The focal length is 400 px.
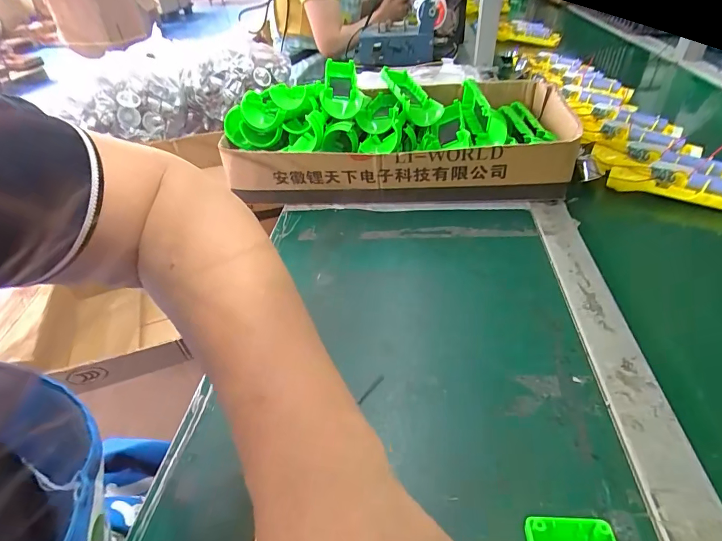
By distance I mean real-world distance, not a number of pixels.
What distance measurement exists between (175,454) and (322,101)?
0.416 meters

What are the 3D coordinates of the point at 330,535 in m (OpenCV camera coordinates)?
(-0.010, 0.088, 0.134)

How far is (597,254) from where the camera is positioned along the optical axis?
1.785ft

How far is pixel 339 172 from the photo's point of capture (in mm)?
471

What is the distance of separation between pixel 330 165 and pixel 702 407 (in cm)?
52.9

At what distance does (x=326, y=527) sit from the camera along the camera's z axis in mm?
135

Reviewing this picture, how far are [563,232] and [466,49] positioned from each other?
930 millimetres

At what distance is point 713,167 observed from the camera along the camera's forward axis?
484mm

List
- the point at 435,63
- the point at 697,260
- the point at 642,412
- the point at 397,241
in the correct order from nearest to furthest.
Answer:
the point at 642,412
the point at 397,241
the point at 697,260
the point at 435,63

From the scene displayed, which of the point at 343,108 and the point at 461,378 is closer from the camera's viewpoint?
the point at 461,378

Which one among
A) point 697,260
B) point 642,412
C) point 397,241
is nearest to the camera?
point 642,412

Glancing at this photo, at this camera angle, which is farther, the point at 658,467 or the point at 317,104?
the point at 317,104

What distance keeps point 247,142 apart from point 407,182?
210 millimetres

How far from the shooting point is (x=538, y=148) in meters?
0.432

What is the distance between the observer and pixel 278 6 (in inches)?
50.87

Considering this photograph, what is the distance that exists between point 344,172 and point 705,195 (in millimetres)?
409

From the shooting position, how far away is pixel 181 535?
0.773ft

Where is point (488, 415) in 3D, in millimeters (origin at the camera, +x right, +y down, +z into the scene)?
(88, 100, 279)

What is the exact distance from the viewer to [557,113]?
578 millimetres

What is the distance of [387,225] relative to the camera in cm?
46.8

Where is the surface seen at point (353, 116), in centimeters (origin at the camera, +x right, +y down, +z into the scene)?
(-1.0, -19.2, 50.2)

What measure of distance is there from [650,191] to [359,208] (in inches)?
13.64

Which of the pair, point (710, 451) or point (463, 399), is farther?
point (710, 451)
